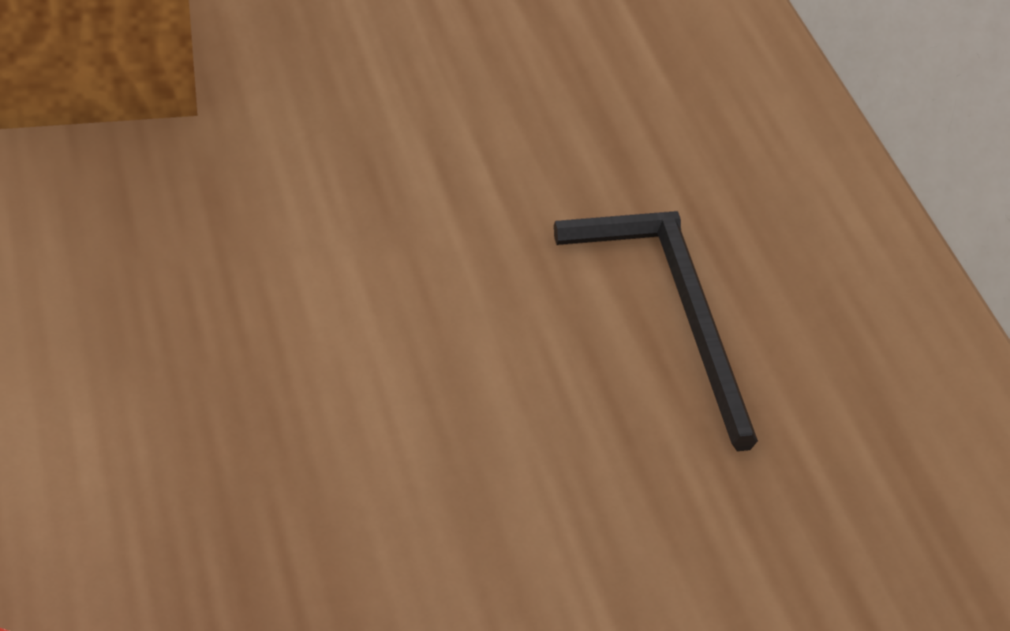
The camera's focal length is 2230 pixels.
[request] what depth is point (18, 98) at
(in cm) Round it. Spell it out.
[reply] Forty-five centimetres
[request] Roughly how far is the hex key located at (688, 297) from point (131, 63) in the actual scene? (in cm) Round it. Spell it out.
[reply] Twelve centimetres
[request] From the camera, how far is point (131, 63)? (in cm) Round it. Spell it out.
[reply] Forty-five centimetres
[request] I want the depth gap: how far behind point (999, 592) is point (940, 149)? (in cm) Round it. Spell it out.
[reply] Forty-one centimetres
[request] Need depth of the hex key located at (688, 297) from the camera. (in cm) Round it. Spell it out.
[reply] Forty-one centimetres
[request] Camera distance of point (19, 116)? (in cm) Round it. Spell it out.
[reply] Forty-five centimetres
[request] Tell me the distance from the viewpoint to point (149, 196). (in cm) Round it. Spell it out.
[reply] Forty-four centimetres
